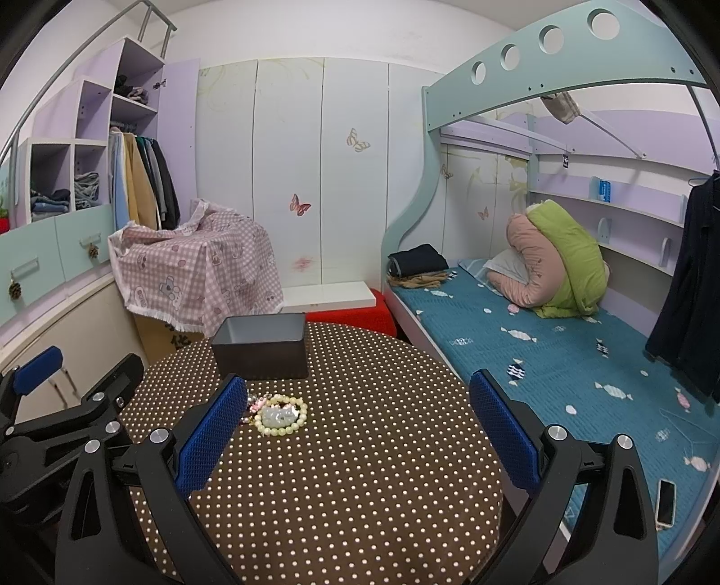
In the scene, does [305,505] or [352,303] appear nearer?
[305,505]

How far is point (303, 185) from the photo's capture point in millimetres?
1511

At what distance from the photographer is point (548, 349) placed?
915mm

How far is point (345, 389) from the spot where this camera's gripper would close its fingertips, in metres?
0.27

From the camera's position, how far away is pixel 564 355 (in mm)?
862

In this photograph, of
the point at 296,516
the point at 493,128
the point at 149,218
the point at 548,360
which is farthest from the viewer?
the point at 493,128

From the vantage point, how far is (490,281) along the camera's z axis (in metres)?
1.52

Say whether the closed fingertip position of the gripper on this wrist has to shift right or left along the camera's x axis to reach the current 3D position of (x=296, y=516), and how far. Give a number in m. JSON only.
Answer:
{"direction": "left", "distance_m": 0.056}

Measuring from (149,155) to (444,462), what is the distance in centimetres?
164.9

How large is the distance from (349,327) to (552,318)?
1178 mm

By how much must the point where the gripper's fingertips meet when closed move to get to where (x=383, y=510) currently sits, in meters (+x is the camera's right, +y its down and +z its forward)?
(0.027, 0.165, 0.078)

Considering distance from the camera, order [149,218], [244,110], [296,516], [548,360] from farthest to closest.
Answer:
[244,110] → [149,218] → [548,360] → [296,516]

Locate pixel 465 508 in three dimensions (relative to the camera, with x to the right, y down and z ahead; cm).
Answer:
(10.9, 20.5, 19.8)

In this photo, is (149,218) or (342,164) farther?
(342,164)

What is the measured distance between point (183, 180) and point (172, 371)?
1.36 metres

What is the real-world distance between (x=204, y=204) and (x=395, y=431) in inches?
58.40

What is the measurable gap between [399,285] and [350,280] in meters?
0.36

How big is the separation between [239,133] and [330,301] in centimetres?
113.2

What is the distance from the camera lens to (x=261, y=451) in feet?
0.91

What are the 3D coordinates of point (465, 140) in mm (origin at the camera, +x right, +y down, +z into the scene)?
(740, -1044, 1513)

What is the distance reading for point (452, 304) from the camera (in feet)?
4.39

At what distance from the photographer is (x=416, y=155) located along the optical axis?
154.1 cm

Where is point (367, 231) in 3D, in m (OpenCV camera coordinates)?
(0.084, -0.419, 1.684)

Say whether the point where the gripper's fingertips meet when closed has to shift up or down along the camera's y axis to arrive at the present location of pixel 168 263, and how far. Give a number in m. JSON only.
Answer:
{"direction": "up", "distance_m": 0.163}

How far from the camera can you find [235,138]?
1.32m

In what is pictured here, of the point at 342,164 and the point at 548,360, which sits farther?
the point at 342,164

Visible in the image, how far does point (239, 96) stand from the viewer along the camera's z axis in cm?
122.0
